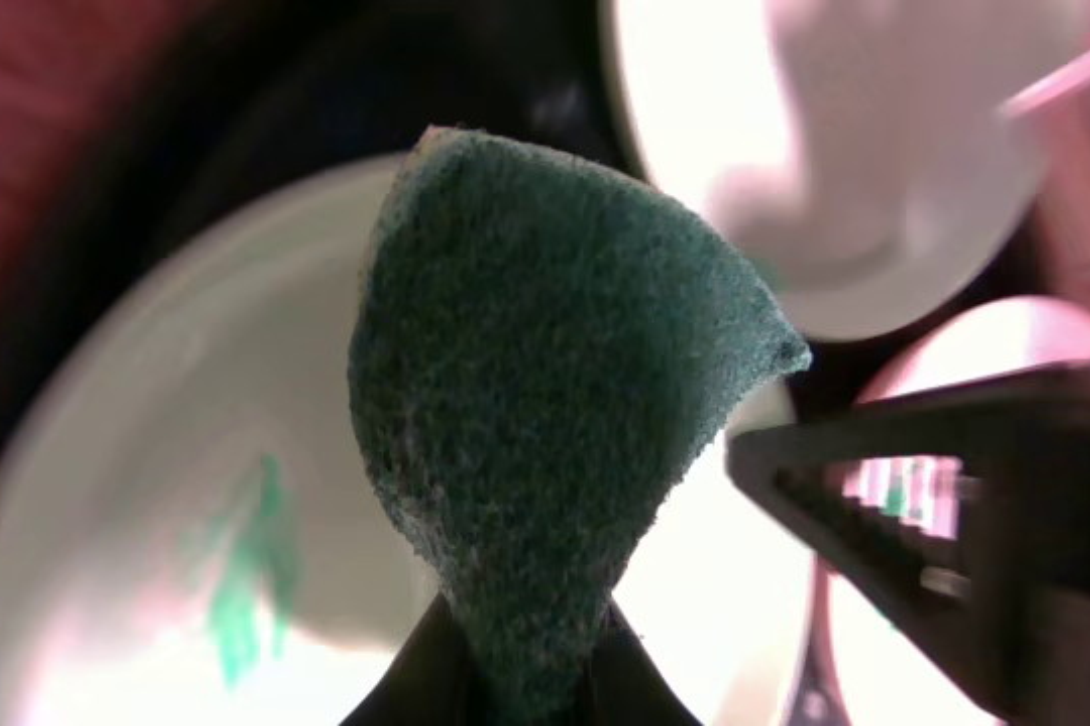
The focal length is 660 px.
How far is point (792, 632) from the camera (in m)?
0.193
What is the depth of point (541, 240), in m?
0.072
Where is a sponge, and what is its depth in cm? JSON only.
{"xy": [570, 333], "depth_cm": 7.2}
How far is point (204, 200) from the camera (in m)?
0.124
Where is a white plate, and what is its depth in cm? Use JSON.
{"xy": [180, 493], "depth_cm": 12.4}
